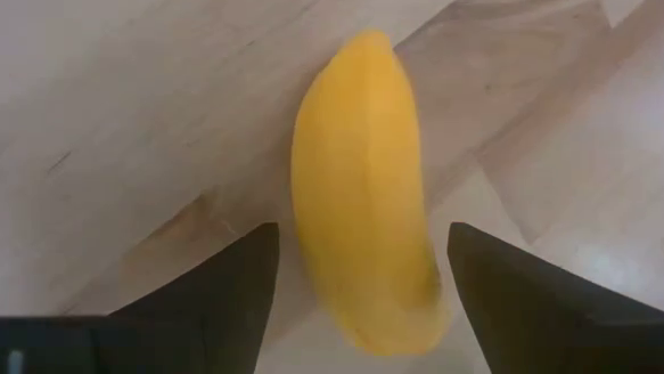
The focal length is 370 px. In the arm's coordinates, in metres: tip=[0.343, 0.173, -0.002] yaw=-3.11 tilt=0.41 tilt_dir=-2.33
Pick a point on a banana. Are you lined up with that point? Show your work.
Banana: at (365, 192)
Going straight down, the gripper lands at: (369, 233)
Error right in the picture ≈ -0.011 m
Error up in the picture ≈ 0.015 m
Picture right, in the arm's axes = (cos(yaw), sin(yaw)) = (cos(-3.11), sin(-3.11)) = (-1.000, -0.032)
Picture up, in the arm's axes = (-sin(yaw), cos(yaw)) = (0.032, -1.000)
Move = error right * picture right + error up * picture up = -0.011 * (-1.000, -0.032) + 0.015 * (0.032, -1.000) = (0.011, -0.015) m
New position = tip + move = (0.343, 0.173) + (0.011, -0.015) = (0.354, 0.158) m
Length of the move = sqrt(0.011^2 + (-0.015)^2) = 0.019 m
Lined up (within 0.02 m)? 0.019 < 0.02, so yes
